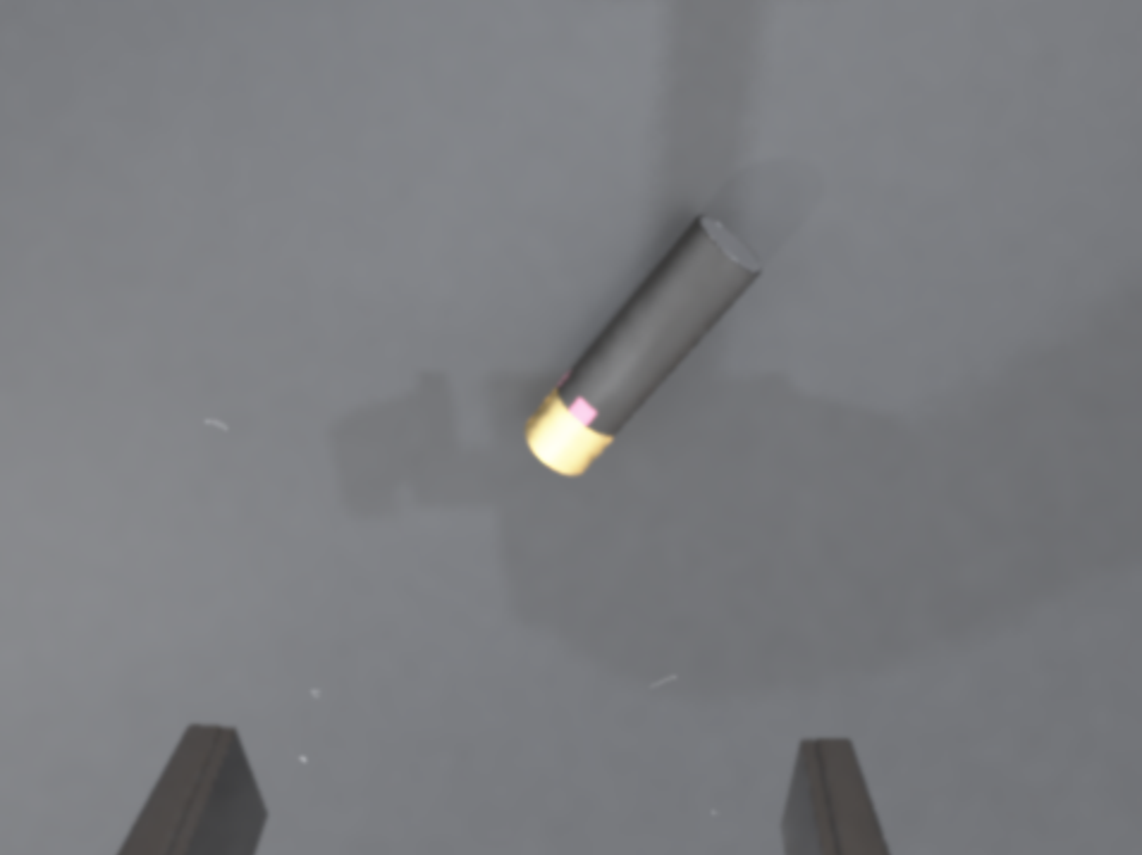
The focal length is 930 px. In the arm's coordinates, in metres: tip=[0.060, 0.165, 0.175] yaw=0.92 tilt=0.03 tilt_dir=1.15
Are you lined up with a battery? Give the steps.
Battery: pixel (641, 345)
Going straight down, the gripper lands at: (550, 304)
Gap right in the picture ≈ 0.021 m
Gap up in the picture ≈ -0.001 m
Picture right, in the arm's axes = (cos(yaw), sin(yaw)) = (cos(0.92), sin(0.92)) = (0.606, 0.796)
Picture up, in the arm's axes = (-sin(yaw), cos(yaw)) = (-0.796, 0.606)
Move = gap right × picture right + gap up × picture up = 0.021 × (0.606, 0.796) + (-0.001) × (-0.796, 0.606) = (0.014, 0.016) m
Target = tip + move = (0.060, 0.165) + (0.014, 0.016) = (0.074, 0.181) m
Length of the move = √(0.014² + 0.016²) = 0.021 m
Lined up (within 0.02 m)? 0.021 ≥ 0.02, so no
